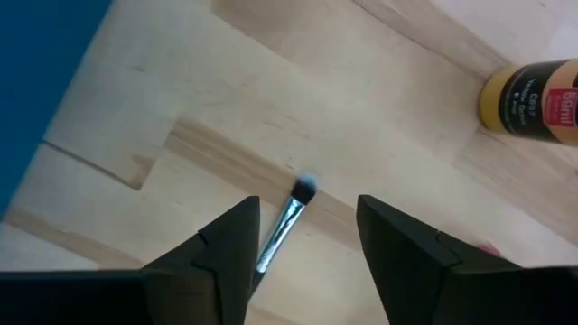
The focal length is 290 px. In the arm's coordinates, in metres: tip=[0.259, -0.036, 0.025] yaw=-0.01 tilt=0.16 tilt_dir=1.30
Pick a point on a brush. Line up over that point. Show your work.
Brush: at (303, 190)
Where the gripper would land: (305, 182)
Offset right in the image ≈ -0.001 m
Offset up in the image ≈ -0.004 m
Image right, in the arm's axes = (cos(yaw), sin(yaw)) = (cos(-0.01), sin(-0.01)) = (1.000, -0.010)
Image up, in the arm's axes = (-sin(yaw), cos(yaw)) = (0.010, 1.000)
Move = offset right × image right + offset up × image up = -0.001 × (1.000, -0.010) + (-0.004) × (0.010, 1.000) = (-0.001, -0.004) m
Target = tip + move = (0.259, -0.036) + (-0.001, -0.004) = (0.258, -0.040) m
Distance to move = √((-0.001)² + (-0.004)²) = 0.004 m
Lined up before moving (within 0.02 m)? 0.004 < 0.02, so yes
